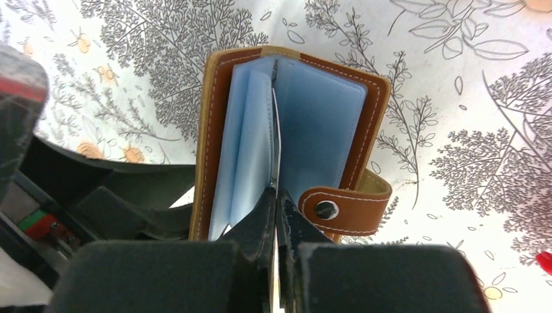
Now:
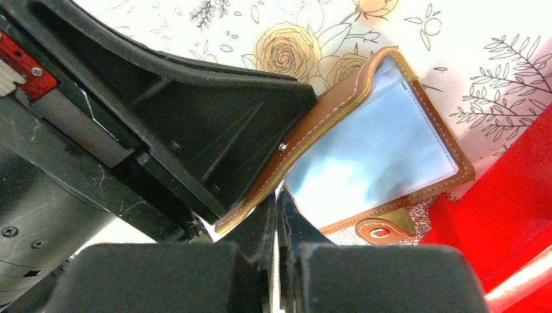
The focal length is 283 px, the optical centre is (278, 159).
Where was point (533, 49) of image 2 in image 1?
out of view
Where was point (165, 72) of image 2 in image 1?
moved
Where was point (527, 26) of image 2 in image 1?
out of view
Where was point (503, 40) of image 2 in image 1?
out of view
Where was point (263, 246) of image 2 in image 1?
on the gripper
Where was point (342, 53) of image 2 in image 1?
out of view
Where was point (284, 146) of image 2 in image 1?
moved
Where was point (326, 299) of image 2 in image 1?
on the gripper
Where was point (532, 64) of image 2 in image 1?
out of view
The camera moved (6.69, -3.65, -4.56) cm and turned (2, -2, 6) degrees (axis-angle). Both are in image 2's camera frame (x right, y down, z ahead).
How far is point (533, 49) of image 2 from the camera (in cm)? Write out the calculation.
In image 1: out of view, so can't triangulate
Estimated depth: about 12.5 cm
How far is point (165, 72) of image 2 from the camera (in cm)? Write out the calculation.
In image 1: it moved, so can't triangulate
Estimated depth: about 9.2 cm
